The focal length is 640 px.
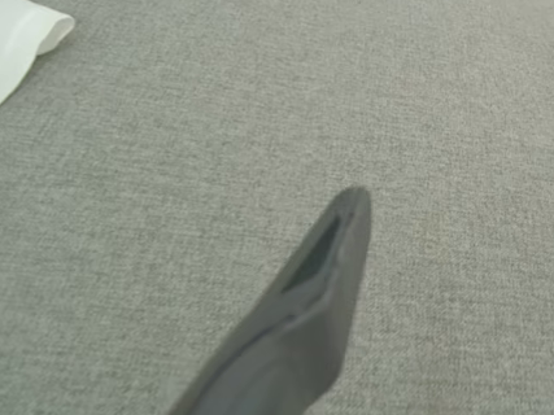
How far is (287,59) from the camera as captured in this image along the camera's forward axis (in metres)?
0.27

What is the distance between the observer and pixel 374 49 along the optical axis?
10.89 inches

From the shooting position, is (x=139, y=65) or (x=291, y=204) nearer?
(x=291, y=204)

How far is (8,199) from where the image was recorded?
209 mm

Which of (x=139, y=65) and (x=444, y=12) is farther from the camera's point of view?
(x=444, y=12)

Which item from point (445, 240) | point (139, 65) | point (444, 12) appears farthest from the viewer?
point (444, 12)

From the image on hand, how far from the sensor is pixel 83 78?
0.813 ft

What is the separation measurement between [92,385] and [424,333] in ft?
0.27

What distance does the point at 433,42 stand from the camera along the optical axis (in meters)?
0.29

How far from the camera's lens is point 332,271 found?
0.09 metres

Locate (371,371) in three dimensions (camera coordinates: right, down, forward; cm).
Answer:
(2.5, 4.3, 17.4)

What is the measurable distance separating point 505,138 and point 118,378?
153 mm

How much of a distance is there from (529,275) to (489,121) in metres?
0.08

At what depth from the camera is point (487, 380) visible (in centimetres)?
17.2

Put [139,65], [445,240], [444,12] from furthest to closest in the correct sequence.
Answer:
[444,12] → [139,65] → [445,240]

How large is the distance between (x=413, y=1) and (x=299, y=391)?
279 mm

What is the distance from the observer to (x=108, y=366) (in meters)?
0.18

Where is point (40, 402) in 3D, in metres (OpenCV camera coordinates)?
(-0.050, 0.043, 0.171)

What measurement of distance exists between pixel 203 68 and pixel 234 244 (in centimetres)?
8.5

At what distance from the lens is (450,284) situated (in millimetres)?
191

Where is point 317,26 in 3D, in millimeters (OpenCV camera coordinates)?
(17, -80, 287)

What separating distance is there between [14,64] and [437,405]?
6.86 inches

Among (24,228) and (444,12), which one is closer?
(24,228)
